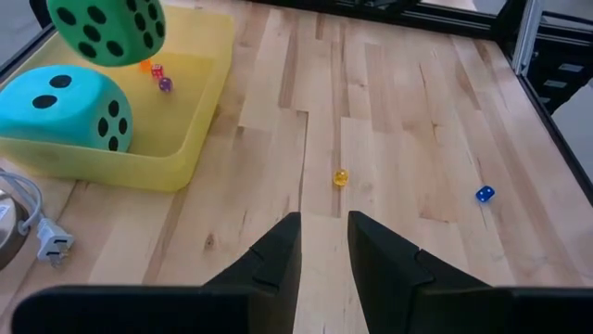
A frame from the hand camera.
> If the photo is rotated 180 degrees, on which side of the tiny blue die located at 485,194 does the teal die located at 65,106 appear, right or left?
right
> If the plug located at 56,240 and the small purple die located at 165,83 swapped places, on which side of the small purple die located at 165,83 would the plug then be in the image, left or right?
right
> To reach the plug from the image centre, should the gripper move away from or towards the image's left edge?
towards
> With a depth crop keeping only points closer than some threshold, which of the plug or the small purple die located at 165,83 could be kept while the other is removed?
the plug
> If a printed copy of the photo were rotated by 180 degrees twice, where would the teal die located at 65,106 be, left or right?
left
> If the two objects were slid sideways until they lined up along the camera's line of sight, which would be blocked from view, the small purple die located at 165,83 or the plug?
the small purple die
